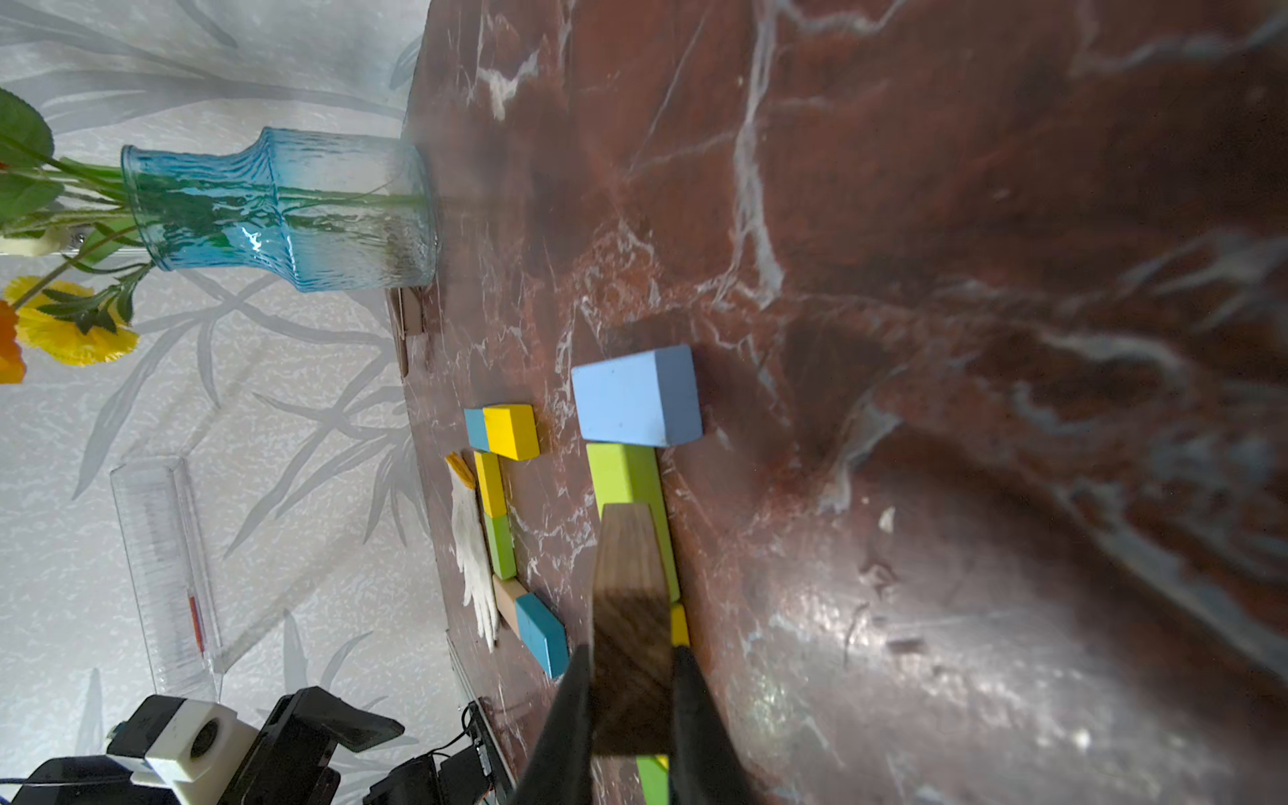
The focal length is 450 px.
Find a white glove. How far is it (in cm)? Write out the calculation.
Position in the image: (467, 532)
Endpoints: (457, 475), (486, 644)
Size in the image = sqrt((486 - 457)^2 + (644 - 475)^2) = 171 px
Actual size ≈ 19.4 cm
Distance from the camera = focal length * actual size / size in the image = 450 * 19.4 / 171 = 51.1 cm
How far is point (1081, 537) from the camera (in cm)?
7.4
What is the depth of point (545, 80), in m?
0.195
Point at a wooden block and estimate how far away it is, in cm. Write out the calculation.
Position in the image: (628, 591)
Endpoints: (592, 629), (670, 629)
Size in the image = 670 - 592 = 78 px
Actual size ≈ 1.4 cm
Distance from the camera = focal length * actual size / size in the image = 450 * 1.4 / 78 = 8.1 cm
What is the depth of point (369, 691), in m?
0.856
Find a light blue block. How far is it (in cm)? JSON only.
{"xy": [471, 412], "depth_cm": 35.0}
